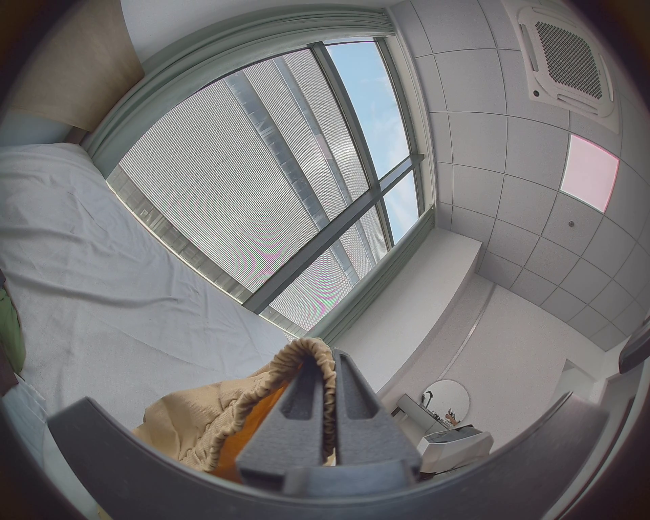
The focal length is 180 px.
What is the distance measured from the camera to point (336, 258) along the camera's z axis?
171.5cm

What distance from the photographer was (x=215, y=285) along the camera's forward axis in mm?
1155

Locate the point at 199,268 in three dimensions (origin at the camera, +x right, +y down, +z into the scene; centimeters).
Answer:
(-85.6, 5.2, 104.7)

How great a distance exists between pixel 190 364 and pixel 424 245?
9.351 feet

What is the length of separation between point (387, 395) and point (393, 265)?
181.1cm

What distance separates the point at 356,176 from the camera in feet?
5.224

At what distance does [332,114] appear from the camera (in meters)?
1.173

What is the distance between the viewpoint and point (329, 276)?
1.753 m

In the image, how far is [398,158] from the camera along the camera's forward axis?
6.046 feet

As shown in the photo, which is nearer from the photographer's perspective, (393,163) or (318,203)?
(318,203)

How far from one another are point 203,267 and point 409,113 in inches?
102.53

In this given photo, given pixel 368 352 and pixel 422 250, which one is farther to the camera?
pixel 422 250

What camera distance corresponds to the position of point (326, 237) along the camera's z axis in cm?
152.2

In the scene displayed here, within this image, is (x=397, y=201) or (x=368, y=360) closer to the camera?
(x=368, y=360)

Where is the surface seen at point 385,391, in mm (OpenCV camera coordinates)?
(741, 1601, 1776)

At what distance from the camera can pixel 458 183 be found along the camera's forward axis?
1.739 m

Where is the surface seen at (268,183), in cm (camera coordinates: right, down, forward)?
(-39.0, -54.1, 113.5)

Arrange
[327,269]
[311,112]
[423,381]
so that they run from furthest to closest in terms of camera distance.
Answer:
[423,381] > [327,269] > [311,112]

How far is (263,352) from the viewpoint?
0.904 meters

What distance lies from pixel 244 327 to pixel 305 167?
1195mm

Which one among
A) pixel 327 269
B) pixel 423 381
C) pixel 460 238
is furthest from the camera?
pixel 460 238

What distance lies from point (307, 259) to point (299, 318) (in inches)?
26.00

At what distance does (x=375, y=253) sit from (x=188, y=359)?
2021 millimetres
